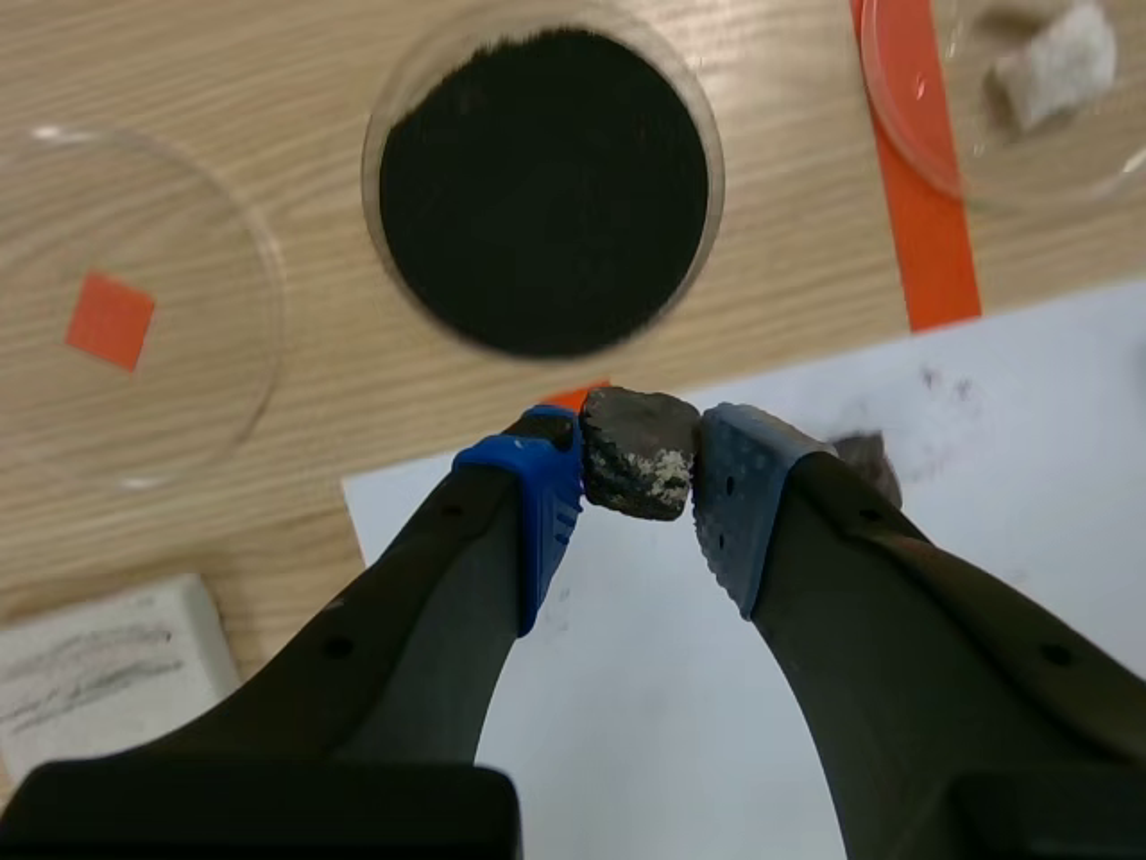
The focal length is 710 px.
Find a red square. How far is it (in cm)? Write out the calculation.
Pixel: (126, 323)
Endpoints: (97, 357), (123, 285)
Size in pixels = √((123 − 97)² + (357 − 285)²) = 77 px
Physical size ≈ 2.1 cm
Distance = focal length × physical size ÷ size in pixels = 710 × 2.1 ÷ 77 = 19.4 cm
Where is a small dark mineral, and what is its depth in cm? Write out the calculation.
Pixel: (640, 454)
Endpoints: (625, 515), (642, 392)
Size in pixels = √((642 − 625)² + (515 − 392)²) = 124 px
Physical size ≈ 2.6 cm
Distance = focal length × physical size ÷ size in pixels = 710 × 2.6 ÷ 124 = 14.9 cm
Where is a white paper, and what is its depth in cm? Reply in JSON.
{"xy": [717, 717], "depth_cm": 20.1}
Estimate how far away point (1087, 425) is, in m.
0.194
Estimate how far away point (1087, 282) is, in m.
0.189
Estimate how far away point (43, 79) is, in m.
0.179
